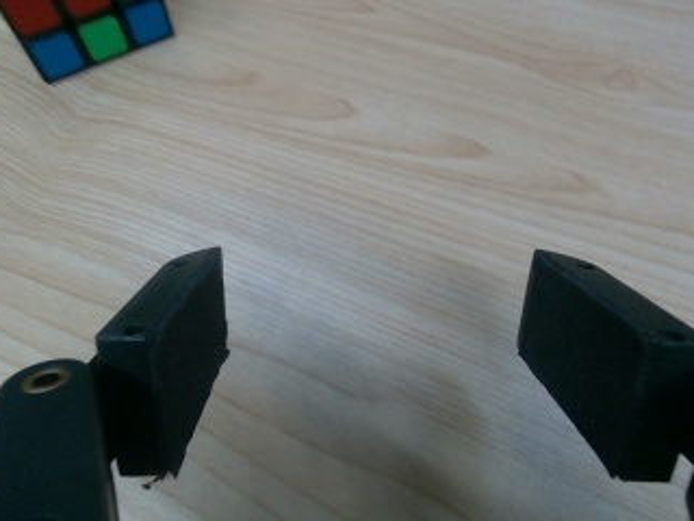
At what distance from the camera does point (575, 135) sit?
0.17 m

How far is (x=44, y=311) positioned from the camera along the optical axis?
129 mm

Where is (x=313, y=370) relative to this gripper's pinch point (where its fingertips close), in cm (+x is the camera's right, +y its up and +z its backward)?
(-1.3, -2.2, -1.0)

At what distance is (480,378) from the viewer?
4.84 inches

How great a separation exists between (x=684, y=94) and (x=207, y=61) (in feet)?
0.60

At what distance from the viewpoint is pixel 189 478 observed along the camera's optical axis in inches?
4.27

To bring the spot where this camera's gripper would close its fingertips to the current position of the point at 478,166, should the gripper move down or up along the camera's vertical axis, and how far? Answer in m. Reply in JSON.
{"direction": "up", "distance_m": 0.038}

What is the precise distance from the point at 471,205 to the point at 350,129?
0.05 metres

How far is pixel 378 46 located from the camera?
193 millimetres

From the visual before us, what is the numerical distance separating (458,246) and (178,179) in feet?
0.31

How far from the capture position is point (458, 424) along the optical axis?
0.12 metres

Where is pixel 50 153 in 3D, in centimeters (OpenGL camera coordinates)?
(-10.4, 3.8, -16.1)

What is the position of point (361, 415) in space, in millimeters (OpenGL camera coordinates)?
(3, -39, -117)

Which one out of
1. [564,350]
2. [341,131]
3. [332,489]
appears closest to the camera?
[564,350]

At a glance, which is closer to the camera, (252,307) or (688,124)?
(252,307)

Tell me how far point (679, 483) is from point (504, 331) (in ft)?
0.17

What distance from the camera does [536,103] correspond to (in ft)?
0.58

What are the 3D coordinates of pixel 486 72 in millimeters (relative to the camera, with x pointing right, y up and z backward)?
(54, 73, -186)

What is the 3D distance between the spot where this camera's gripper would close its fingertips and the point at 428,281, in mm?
32

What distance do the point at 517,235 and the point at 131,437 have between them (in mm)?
120

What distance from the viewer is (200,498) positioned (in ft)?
0.35

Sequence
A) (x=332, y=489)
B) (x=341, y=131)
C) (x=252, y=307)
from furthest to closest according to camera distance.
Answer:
(x=341, y=131) → (x=252, y=307) → (x=332, y=489)

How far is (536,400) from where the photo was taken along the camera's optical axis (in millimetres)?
120

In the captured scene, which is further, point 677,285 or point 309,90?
point 309,90

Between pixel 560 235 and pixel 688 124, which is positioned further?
pixel 688 124

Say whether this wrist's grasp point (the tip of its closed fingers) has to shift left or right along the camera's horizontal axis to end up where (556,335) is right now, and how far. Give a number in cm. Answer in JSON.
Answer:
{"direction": "right", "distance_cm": 3.4}

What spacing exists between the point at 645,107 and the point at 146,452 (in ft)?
0.64
